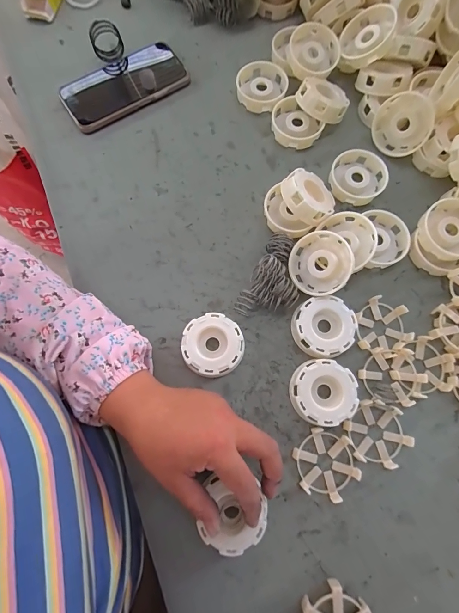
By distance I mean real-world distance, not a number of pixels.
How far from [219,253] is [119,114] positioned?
0.766 feet

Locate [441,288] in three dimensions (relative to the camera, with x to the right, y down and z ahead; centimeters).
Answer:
(24.4, -2.1, 35.6)

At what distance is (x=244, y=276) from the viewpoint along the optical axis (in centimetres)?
36.0

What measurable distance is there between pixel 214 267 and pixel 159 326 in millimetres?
92

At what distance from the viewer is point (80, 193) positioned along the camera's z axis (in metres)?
0.388

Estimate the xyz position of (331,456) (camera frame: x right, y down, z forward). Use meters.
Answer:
(0.103, 0.150, 0.309)

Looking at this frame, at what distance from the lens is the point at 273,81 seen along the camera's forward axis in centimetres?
42.9

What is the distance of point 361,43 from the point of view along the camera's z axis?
401 mm

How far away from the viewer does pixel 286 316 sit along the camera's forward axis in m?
0.347

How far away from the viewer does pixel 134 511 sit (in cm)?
30.9

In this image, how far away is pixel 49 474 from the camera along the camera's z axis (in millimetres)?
206

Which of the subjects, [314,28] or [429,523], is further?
[314,28]

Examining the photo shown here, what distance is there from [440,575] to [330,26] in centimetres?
64.1

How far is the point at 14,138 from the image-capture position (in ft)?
1.983

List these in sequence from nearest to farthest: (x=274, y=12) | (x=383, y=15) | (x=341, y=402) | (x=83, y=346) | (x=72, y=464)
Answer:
(x=72, y=464) → (x=83, y=346) → (x=341, y=402) → (x=383, y=15) → (x=274, y=12)

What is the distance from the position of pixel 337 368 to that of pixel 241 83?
39.6cm

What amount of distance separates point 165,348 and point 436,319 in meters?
0.303

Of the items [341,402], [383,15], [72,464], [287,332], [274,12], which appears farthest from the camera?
[274,12]

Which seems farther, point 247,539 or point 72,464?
point 247,539

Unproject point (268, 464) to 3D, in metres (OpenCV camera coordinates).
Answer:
(0.034, 0.138, 0.269)

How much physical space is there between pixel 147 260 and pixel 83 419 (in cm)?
18.1

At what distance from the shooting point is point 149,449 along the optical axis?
0.249 meters

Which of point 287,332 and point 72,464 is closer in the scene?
point 72,464
